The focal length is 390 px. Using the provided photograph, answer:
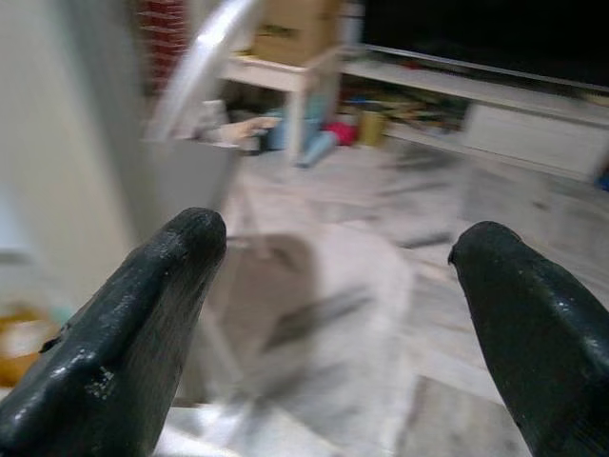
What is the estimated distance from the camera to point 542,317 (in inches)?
2.68

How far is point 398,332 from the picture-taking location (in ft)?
3.265

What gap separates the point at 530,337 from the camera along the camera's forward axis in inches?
2.81

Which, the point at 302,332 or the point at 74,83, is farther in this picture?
the point at 302,332

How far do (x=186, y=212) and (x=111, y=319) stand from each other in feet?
0.136

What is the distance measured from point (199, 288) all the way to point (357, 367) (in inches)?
35.45

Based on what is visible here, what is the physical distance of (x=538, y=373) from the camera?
2.75 inches

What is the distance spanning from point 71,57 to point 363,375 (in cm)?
82.4

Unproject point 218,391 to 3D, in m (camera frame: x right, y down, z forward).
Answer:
(-0.191, 0.372, 0.853)

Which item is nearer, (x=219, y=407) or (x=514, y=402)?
(x=514, y=402)

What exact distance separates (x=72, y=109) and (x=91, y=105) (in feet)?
0.087

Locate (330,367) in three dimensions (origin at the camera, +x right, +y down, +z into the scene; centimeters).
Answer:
(6.1, 33.9, 90.8)

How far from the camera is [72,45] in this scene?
0.339 meters

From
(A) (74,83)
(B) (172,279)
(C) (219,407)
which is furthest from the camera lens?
(C) (219,407)

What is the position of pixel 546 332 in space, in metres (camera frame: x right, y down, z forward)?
(0.042, 0.019, 0.067)

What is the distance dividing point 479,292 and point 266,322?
94.3cm

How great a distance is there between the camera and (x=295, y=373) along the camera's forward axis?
893 mm

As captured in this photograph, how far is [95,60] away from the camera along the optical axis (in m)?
0.337

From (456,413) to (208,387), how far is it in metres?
0.552

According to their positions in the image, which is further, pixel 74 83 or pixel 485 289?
pixel 74 83

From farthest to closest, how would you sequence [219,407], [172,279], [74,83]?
[219,407]
[74,83]
[172,279]

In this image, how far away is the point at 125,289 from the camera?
0.065 meters

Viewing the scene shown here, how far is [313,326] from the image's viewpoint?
0.994 meters
